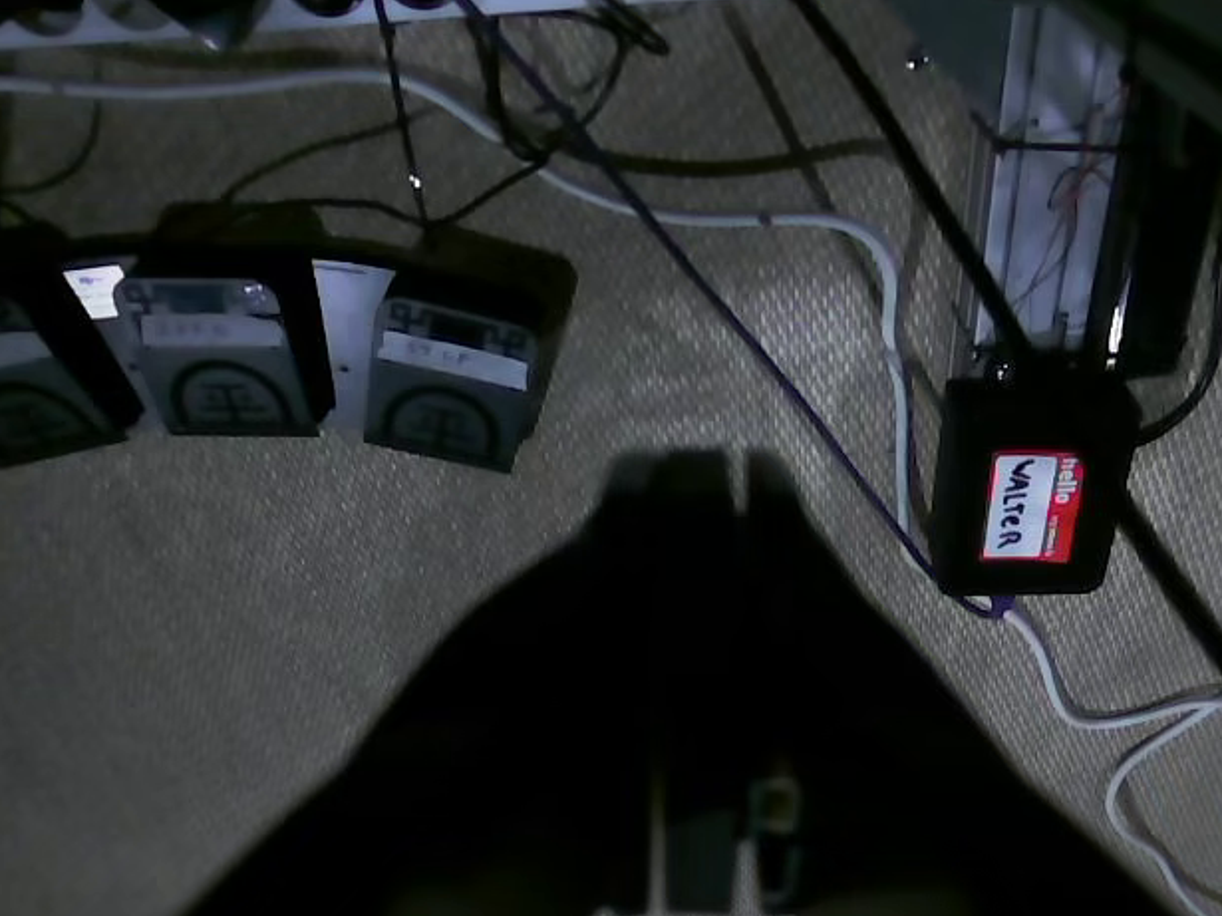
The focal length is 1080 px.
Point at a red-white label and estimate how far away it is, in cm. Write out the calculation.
Location: (1032, 505)
Opposite edges: (1026, 562), (1040, 451)
Span in the image = √((1040 − 1026)² + (562 − 451)²) = 112 px
Actual span ≈ 6.6 cm
Depth = focal length × actual span ÷ span in the image = 1080 × 6.6 ÷ 112 = 63.6 cm
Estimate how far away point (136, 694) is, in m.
0.81
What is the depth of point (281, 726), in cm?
82.3
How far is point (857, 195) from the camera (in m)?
0.59
